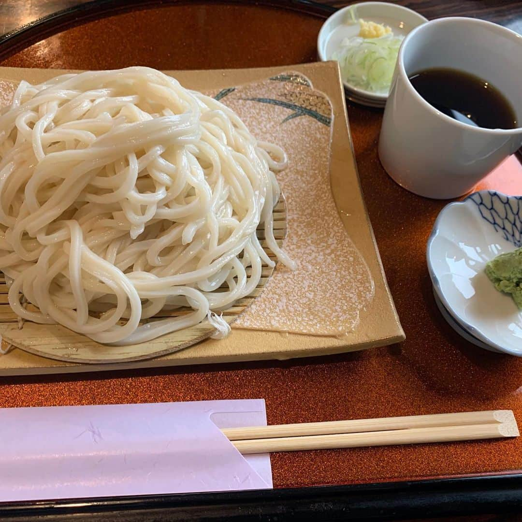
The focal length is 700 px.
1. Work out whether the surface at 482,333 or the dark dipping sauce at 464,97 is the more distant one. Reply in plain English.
The dark dipping sauce at 464,97 is more distant.
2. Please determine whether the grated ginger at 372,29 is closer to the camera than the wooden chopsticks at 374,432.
Nope
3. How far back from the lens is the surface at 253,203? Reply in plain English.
I'd estimate 0.329 meters.
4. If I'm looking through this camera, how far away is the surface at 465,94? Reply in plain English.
Around 0.355 meters.
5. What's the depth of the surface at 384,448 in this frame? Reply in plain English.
Somewhere near 0.298 meters.
